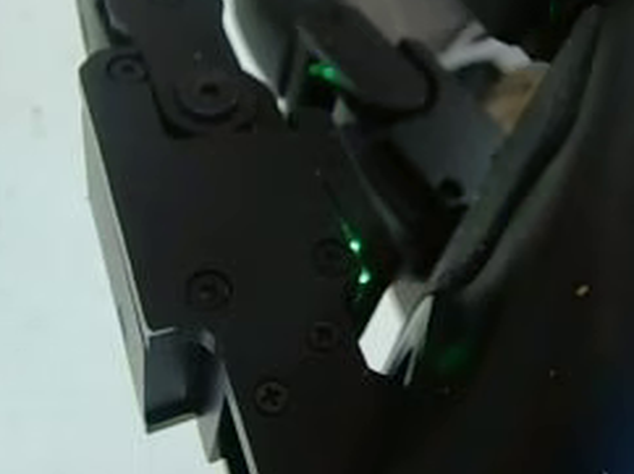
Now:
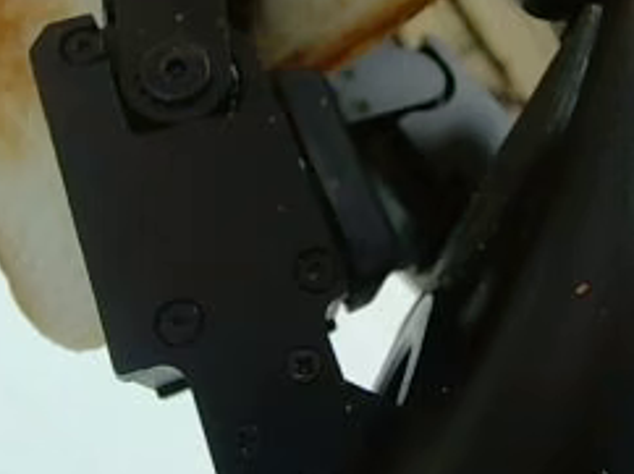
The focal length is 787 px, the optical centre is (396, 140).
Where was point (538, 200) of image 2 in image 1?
on the gripper
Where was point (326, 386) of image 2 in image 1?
on the gripper
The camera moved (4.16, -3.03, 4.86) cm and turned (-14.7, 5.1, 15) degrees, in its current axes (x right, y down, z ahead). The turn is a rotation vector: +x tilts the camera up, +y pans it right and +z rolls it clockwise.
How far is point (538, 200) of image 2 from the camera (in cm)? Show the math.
In image 1: it moves with the camera, so can't triangulate
Estimated depth ≈ 6.7 cm
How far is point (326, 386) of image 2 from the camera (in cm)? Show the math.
In image 1: it moves with the camera, so can't triangulate
Estimated depth ≈ 7.1 cm
